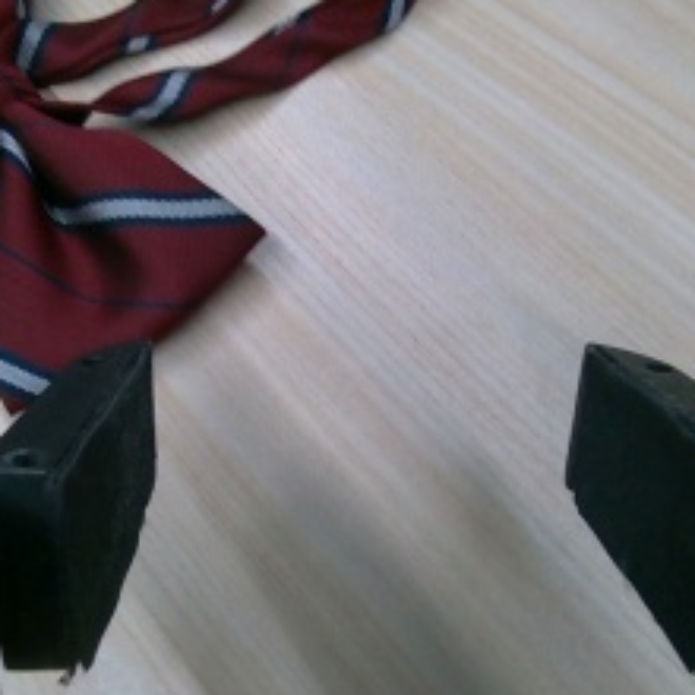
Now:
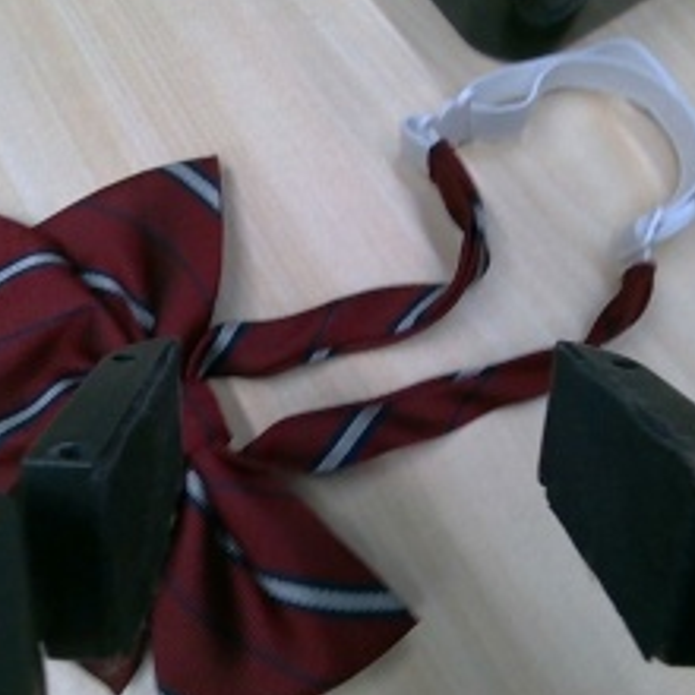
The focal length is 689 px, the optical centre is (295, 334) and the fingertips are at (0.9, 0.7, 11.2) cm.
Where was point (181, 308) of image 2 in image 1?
out of view
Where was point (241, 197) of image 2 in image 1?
out of view
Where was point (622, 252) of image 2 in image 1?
out of view
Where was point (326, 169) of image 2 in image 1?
out of view
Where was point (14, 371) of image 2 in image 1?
out of view
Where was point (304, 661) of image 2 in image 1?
[156, 288]
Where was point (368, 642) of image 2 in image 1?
[219, 253]
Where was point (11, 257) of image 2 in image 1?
out of view
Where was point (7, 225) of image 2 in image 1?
out of view
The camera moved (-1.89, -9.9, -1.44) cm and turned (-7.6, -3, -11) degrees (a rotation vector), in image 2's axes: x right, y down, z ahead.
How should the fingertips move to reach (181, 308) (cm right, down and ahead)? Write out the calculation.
Match in image 1: out of view, so can't triangulate
Estimated depth ≈ 15.9 cm
Right of the camera = (x - centre x) × depth / focal length = (181 - 295) × 15.9 / 689 = -2.6 cm
Down from the camera = (y - centre y) × depth / focal length = (308 - 334) × 15.9 / 689 = -0.6 cm
From the fingertips = (right, down, depth) - fingertips = (-2.6, -0.6, 15.9) - (0.9, 0.7, 11.2) = (-3.5, -1.3, 4.7) cm
Would the fingertips close on that exact spot? no
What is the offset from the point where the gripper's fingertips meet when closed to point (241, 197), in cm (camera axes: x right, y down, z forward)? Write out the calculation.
Match in image 1: out of view, so can't triangulate
Estimated depth ≈ 17.9 cm
Right of the camera = (x - centre x) × depth / focal length = (241 - 295) × 17.9 / 689 = -1.4 cm
Down from the camera = (y - centre y) × depth / focal length = (197 - 334) × 17.9 / 689 = -3.6 cm
From the fingertips = (right, down, depth) - fingertips = (-1.4, -3.6, 17.9) - (0.9, 0.7, 11.2) = (-2.3, -4.3, 6.7) cm
Would the fingertips close on that exact spot? no
